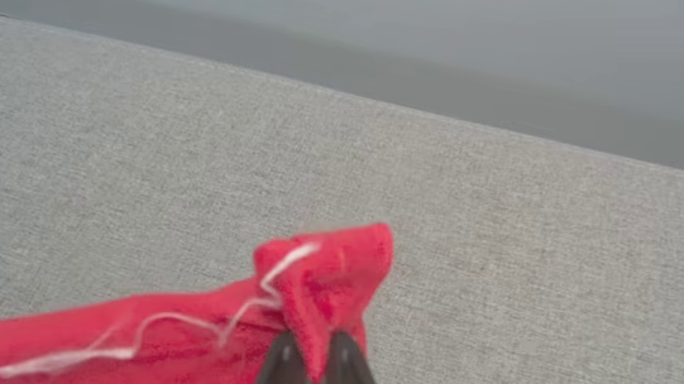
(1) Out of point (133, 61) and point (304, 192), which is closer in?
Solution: point (304, 192)
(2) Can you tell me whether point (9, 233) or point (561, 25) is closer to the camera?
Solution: point (9, 233)
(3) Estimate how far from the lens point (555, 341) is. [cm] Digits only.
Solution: 26.8
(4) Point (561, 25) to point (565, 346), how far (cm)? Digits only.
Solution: 30.5
